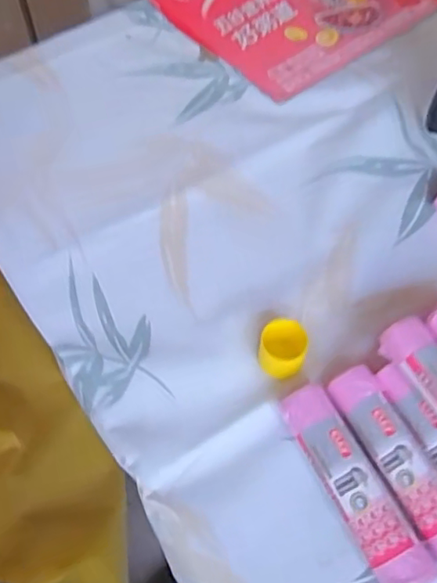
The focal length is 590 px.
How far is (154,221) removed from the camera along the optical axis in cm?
44.0

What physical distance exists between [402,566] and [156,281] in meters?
0.231

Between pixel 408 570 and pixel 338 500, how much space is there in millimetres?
48

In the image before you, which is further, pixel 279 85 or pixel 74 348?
pixel 279 85

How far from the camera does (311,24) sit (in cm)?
54.0

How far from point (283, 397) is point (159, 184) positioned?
0.193 m

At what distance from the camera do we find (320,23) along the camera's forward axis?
21.24 inches

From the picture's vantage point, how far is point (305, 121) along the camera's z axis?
0.492 meters

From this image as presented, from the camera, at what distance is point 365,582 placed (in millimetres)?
322

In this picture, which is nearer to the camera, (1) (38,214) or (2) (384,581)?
(2) (384,581)

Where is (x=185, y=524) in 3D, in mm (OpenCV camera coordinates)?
(-18, 132, 334)

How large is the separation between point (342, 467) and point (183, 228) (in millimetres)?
205

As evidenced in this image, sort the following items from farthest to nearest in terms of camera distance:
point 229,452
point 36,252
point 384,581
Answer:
point 36,252
point 229,452
point 384,581

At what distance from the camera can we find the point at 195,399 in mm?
371

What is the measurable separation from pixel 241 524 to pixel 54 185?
0.922 feet

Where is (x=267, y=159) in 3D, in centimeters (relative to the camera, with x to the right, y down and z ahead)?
(3.9, -10.7, 47.4)

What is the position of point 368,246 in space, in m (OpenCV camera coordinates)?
(0.109, -0.033, 0.429)

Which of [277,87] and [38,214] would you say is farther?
[277,87]

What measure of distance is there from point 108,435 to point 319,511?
5.21 inches

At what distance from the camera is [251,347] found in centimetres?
39.0

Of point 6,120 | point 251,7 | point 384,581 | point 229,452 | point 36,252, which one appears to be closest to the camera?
point 384,581

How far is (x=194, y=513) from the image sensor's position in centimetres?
33.6

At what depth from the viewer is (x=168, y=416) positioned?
1.195 feet
